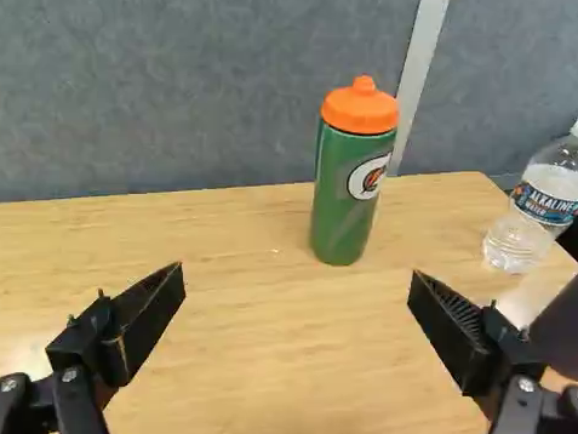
Need to know if the surface at (112, 353) is further from the camera than the surface at (281, 301).
A. No
B. Yes
A.
Which is closest to the camera between the surface at (559, 263) and the surface at (447, 200)?
A. the surface at (559, 263)
B. the surface at (447, 200)
A.
Camera-to-surface at (577, 258) range?
A. 85.5 centimetres
B. 52.1 centimetres
C. 31.7 centimetres
D. 140.6 centimetres
B.
